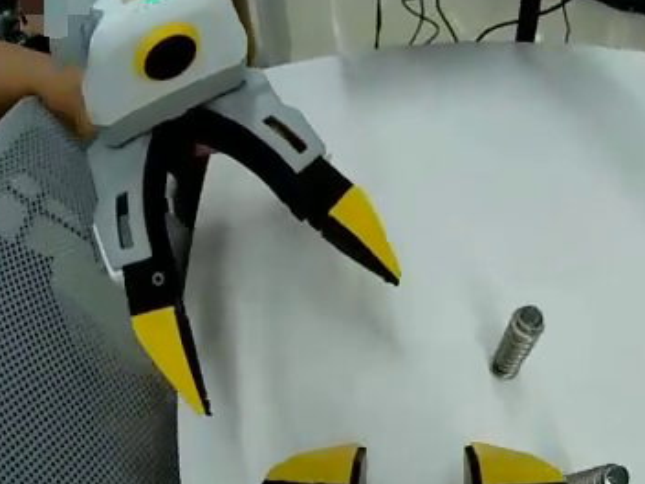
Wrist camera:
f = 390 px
Can you tell how far the spot at x=407, y=222 is from the camera in inches?

approx. 10.3 inches

Which is the closer of the two, the spot at x=468, y=30 or the spot at x=253, y=277?

the spot at x=253, y=277

Is the spot at x=537, y=65 nearer the camera than the spot at x=306, y=288, or is it the reverse?

the spot at x=306, y=288

Estimate how far from the lens the spot at x=352, y=294 is. (in inches)

approx. 9.1 inches

From the viewpoint of this shot, is the spot at x=512, y=222 under 18 inches away?

yes

how far away is the spot at x=306, y=288 from the spot at x=537, y=65
(in inches)

approx. 16.1 inches

